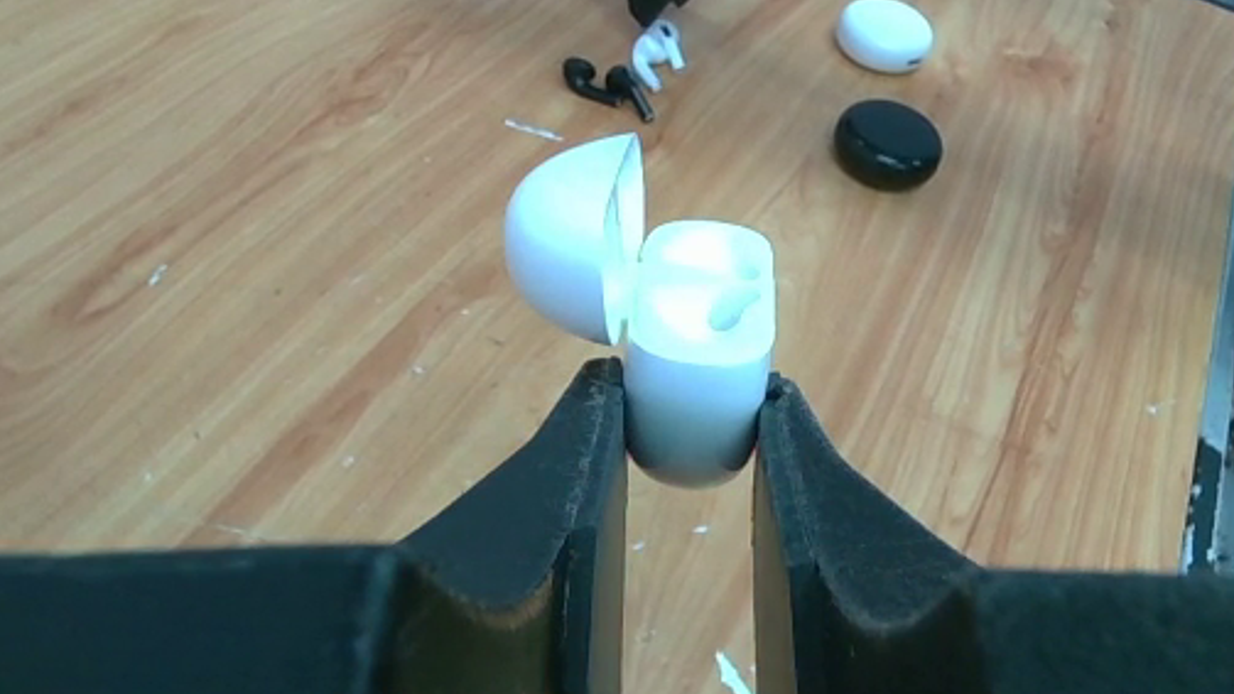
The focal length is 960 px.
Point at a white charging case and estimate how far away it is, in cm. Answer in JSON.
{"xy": [881, 33], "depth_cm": 48.3}
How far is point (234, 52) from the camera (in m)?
0.412
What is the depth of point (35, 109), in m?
0.370
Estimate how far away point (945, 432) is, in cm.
34.3
